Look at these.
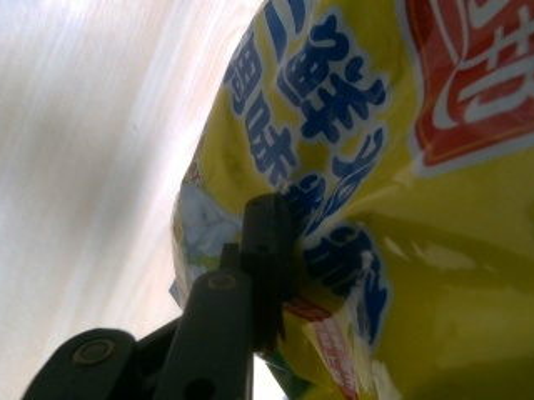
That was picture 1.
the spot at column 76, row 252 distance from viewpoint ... 8.3 inches
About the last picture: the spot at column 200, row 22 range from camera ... 9.6 inches
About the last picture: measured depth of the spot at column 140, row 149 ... 9.1 inches
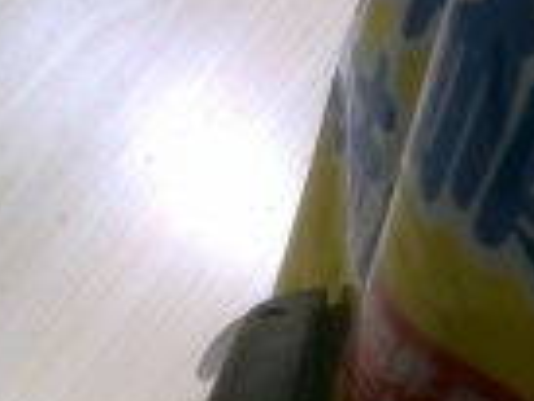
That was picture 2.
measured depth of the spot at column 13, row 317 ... 14.1 inches
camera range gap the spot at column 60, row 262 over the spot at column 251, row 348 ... 10.5 inches
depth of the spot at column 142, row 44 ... 12.4 inches
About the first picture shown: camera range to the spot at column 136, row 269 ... 9.9 inches
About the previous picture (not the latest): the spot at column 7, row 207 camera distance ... 6.9 inches
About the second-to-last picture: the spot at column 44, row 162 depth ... 7.2 inches
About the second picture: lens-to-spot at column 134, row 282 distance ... 16.0 inches
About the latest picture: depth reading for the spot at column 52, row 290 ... 14.4 inches
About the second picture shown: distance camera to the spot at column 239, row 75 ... 14.9 inches
